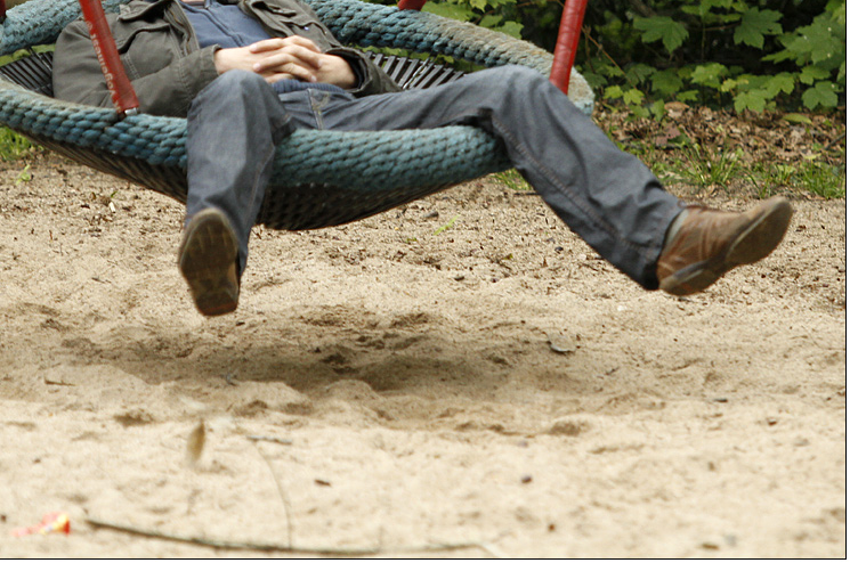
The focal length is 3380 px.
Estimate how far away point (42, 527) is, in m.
5.551
